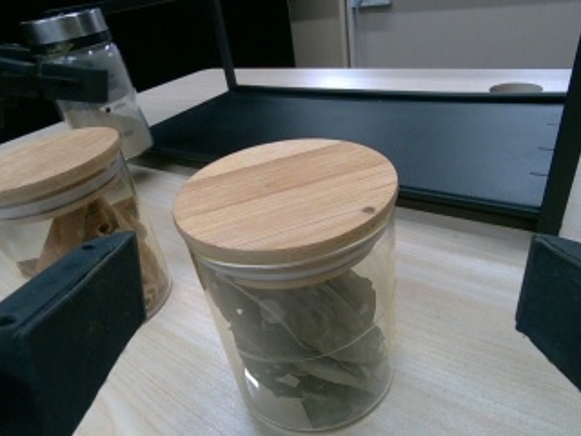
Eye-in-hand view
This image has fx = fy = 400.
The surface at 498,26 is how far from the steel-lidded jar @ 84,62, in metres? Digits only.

1.638

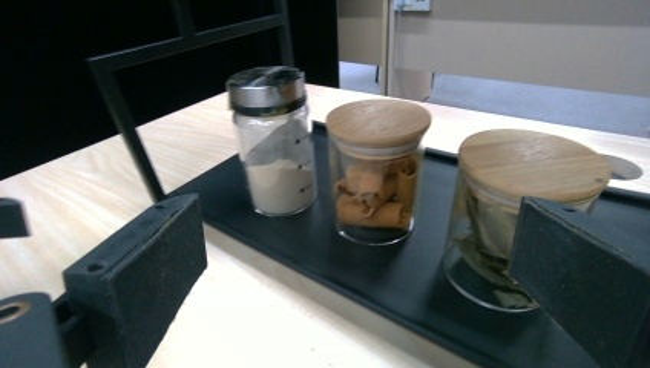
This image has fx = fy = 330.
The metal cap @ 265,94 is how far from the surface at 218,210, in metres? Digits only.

0.127

